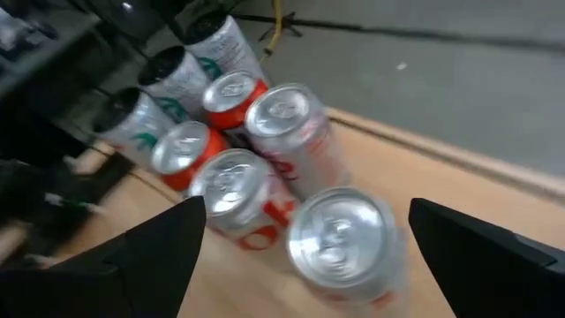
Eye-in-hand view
Prompt: Pixel (531, 271) or the silver can @ (340, 238): which one is nearer the camera?
Response: pixel (531, 271)

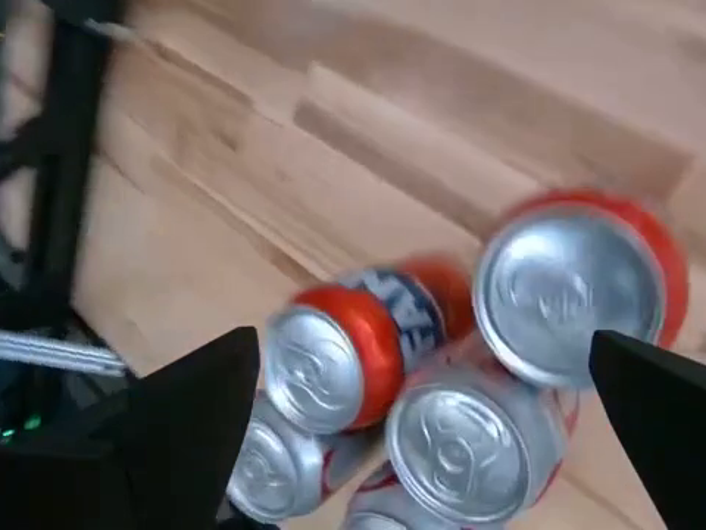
Prompt: The can tops @ (581, 287) or pixel (544, 468): which one is nearer the camera?
Response: can tops @ (581, 287)

